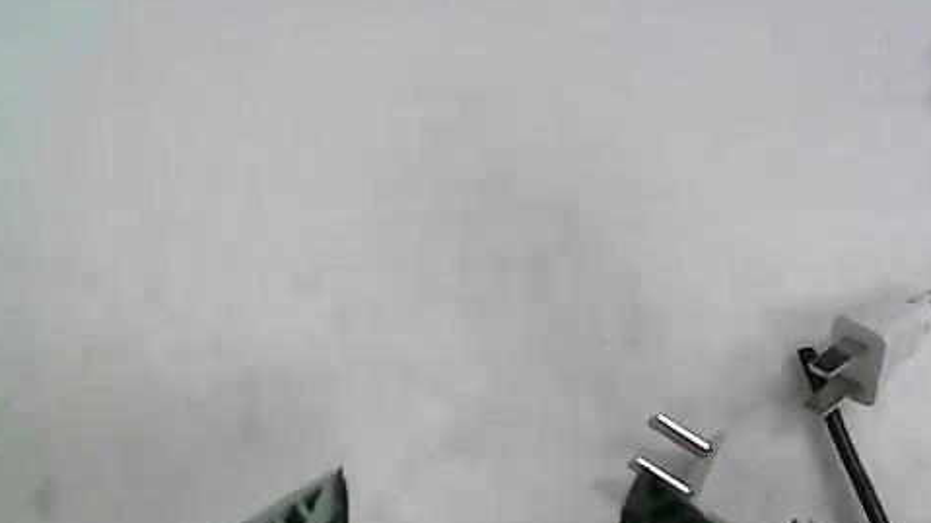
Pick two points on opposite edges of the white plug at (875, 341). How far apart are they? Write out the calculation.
True size ≈ 1.9 cm
Edge pixels: (847, 315), (899, 364)
Size in the image = sqrt((899 - 847)^2 + (364 - 315)^2) = 71 px
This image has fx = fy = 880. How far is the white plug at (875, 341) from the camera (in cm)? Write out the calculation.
Distance from the camera = focal length * true size / size in the image = 880 * 1.9 / 71 = 23.5 cm
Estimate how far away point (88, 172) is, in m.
0.252
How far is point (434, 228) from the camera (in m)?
0.249
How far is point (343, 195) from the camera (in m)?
0.252
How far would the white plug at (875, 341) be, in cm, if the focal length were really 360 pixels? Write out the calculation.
Distance from the camera = focal length * true size / size in the image = 360 * 1.9 / 71 = 9.6 cm
